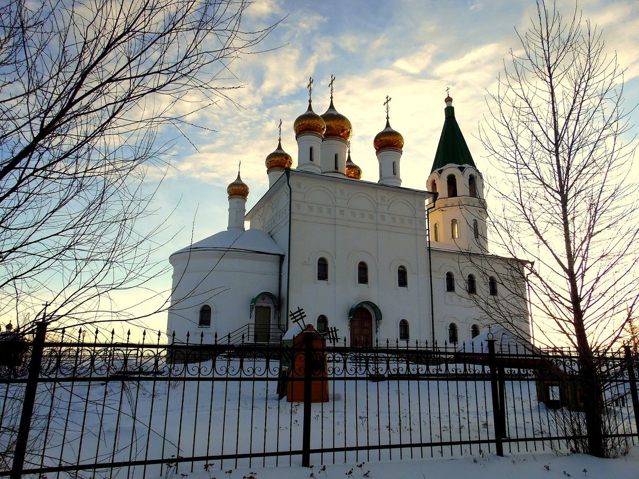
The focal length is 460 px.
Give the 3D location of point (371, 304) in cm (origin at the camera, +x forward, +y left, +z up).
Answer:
(1770, -200, -247)

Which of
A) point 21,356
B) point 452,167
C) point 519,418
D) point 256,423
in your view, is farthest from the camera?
point 452,167

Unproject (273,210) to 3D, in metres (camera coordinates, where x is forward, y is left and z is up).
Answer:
(19.88, 1.99, 1.26)

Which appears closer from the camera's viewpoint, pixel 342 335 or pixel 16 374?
pixel 16 374

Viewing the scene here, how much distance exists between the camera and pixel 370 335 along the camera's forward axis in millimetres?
17703

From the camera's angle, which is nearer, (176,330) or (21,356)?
(21,356)

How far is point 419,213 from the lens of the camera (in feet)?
65.6

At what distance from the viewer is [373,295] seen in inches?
714

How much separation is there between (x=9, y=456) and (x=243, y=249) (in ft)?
45.1

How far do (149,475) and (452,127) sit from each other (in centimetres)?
2573

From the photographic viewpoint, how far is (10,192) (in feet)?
8.84

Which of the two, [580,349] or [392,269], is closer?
[580,349]

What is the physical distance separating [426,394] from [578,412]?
4.14m

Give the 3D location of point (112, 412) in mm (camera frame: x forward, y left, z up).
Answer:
(7492, 3346, -2809)

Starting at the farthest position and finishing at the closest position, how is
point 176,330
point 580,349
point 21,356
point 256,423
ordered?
1. point 176,330
2. point 256,423
3. point 580,349
4. point 21,356

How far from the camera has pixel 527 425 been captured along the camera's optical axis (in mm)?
7387

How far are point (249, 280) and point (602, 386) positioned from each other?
1283 centimetres

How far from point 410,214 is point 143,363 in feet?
54.7

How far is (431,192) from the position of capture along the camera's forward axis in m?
20.1

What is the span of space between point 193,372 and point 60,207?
30.6 ft

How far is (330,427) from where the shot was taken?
6660mm

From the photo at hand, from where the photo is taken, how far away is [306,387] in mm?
4617

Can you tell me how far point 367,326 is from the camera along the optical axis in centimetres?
1778
